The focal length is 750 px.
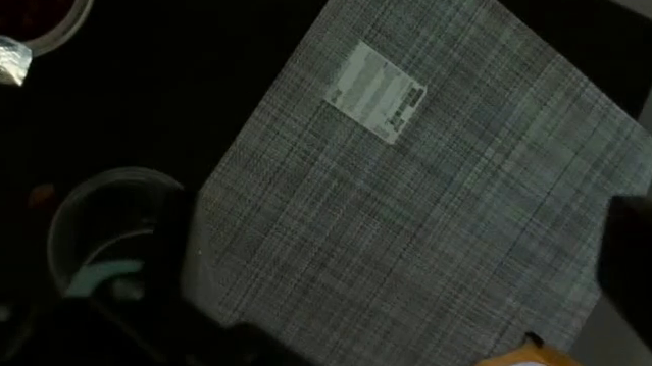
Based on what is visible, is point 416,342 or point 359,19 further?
point 416,342

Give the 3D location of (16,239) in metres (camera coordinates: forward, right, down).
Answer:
(0.439, -0.186, 0.034)

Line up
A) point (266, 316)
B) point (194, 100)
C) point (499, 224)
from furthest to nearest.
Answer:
point (499, 224) > point (266, 316) > point (194, 100)

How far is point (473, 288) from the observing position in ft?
1.851

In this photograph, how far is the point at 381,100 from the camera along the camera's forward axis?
497mm

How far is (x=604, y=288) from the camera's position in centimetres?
16.8

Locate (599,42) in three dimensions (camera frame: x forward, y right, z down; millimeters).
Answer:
(540, 190, -100)

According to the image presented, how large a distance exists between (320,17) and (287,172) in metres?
0.102

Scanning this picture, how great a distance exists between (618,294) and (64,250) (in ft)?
1.075

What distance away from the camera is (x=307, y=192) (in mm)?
498

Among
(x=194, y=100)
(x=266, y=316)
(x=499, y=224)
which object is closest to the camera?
(x=194, y=100)

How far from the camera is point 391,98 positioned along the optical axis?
499mm

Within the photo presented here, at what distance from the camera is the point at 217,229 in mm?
484

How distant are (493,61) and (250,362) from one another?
453 millimetres

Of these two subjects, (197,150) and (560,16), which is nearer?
(197,150)

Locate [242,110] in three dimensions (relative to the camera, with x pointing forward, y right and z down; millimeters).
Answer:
(466, -53, -46)

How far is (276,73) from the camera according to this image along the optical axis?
46.8 centimetres

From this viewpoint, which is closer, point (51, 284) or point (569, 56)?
point (51, 284)

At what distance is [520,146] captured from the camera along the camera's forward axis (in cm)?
54.3

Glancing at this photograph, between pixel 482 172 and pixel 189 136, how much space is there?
0.691 ft

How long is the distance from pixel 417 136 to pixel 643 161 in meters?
0.189

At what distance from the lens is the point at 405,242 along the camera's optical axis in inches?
21.03

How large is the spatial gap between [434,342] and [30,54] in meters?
0.356
